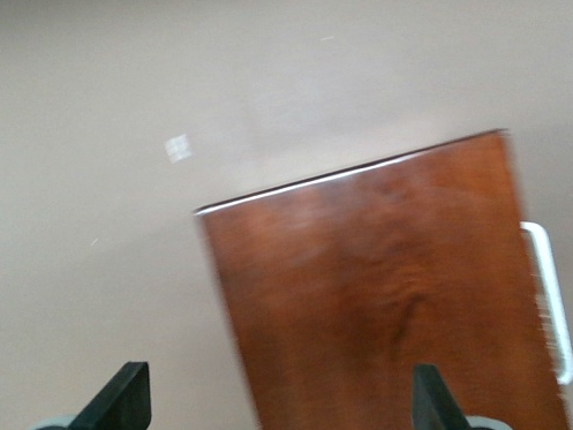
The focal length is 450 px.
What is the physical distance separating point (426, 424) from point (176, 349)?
20.38 inches

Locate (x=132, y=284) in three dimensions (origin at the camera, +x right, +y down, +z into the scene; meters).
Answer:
(-0.201, 0.090, 0.594)

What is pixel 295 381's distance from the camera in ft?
1.23

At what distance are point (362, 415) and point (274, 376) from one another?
0.08m

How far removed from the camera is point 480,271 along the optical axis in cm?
35.4

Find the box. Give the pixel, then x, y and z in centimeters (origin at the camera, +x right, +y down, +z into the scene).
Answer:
(399, 304), at (9.2, 7.3, 36.2)

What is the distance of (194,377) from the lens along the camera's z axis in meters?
0.60

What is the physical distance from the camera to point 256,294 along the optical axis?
370 millimetres

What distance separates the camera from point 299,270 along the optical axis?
36.5 cm

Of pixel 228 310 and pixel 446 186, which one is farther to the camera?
pixel 228 310

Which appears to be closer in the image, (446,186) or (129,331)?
(446,186)

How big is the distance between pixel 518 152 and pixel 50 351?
26.08 inches

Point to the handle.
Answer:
(548, 300)

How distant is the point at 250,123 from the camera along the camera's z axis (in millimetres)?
563

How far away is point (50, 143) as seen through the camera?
58.2cm

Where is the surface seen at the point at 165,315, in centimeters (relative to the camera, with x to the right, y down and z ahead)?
(-15.8, 13.1, 59.6)

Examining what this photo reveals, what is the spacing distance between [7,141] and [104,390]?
562 mm

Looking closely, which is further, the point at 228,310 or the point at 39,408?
the point at 39,408

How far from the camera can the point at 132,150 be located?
576mm
